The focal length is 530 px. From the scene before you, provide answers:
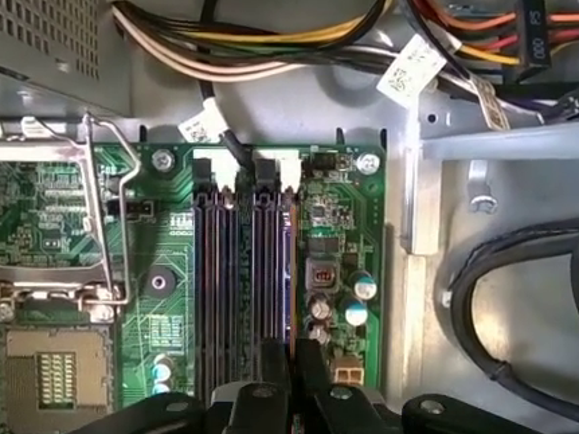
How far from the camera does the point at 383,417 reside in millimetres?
112

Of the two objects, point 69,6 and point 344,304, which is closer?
point 69,6

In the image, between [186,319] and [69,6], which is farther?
[186,319]

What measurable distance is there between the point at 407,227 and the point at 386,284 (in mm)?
23

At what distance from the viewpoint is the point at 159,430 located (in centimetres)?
9.8

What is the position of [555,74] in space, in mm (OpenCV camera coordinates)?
(96, -52, 197)

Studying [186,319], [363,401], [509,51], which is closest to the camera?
[363,401]

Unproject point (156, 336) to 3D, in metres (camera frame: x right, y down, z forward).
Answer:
(-0.048, 0.043, 0.190)

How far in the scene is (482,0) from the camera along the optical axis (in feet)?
0.560

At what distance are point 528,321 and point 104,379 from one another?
0.166m

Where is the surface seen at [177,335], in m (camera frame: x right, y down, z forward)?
(-0.041, 0.043, 0.191)

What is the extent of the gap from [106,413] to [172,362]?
31 mm

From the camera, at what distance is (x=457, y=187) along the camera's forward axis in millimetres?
207

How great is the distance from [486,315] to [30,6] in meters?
0.192

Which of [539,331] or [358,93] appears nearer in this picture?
[358,93]

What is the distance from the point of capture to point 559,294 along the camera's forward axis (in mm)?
218

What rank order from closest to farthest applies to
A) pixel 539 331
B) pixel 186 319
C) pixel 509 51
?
pixel 509 51 < pixel 186 319 < pixel 539 331

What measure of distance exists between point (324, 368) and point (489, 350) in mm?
106

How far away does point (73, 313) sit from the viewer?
7.31 inches

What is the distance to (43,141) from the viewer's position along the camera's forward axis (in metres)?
0.154

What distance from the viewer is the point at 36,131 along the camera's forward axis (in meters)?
0.151

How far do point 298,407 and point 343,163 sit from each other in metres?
0.088

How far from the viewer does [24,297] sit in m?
0.179
